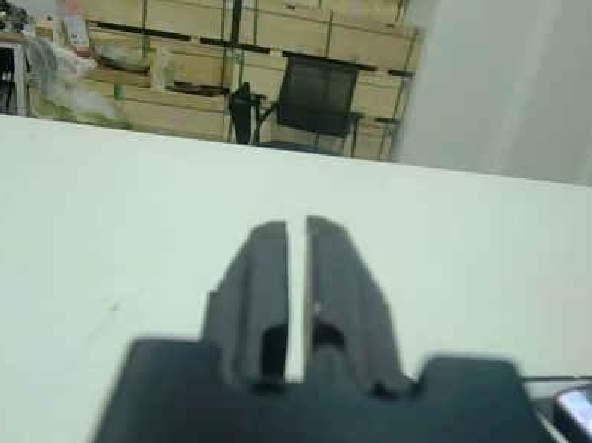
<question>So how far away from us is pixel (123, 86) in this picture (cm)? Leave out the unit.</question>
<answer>252.9</answer>
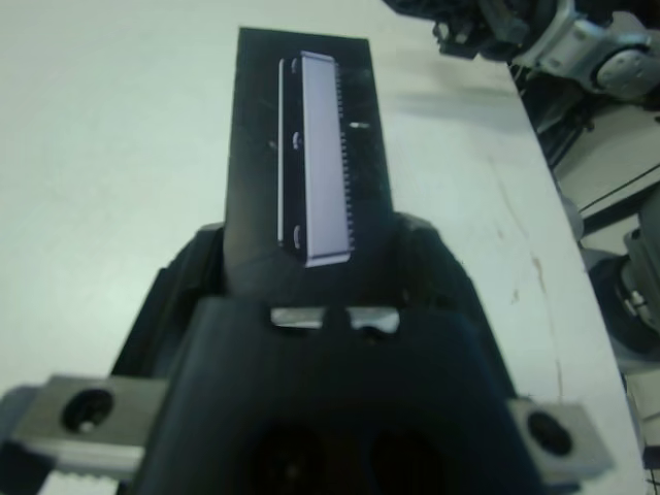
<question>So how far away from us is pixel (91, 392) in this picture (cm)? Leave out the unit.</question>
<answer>5.2</answer>
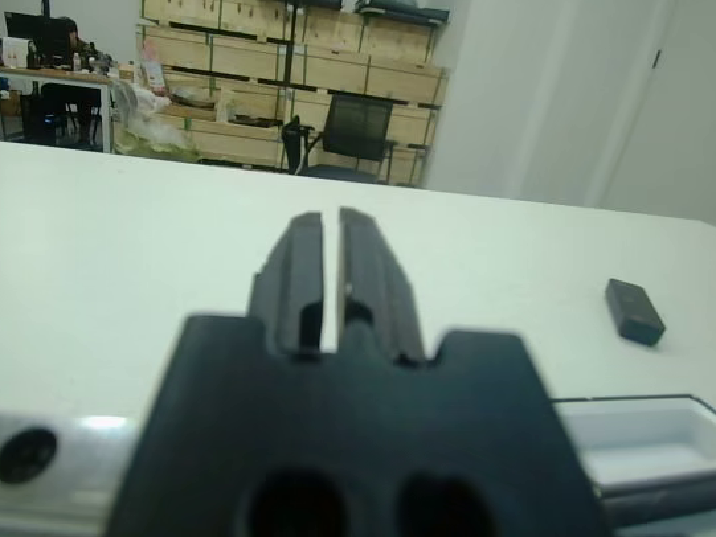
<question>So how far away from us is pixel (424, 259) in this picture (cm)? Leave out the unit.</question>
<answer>39.6</answer>
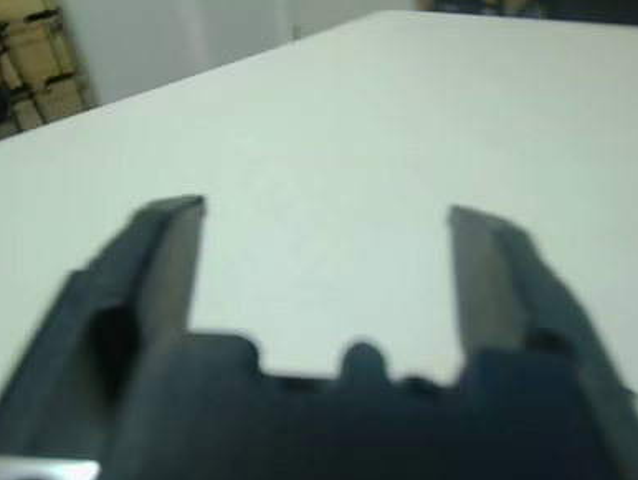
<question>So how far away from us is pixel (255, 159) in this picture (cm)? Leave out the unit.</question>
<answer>41.1</answer>
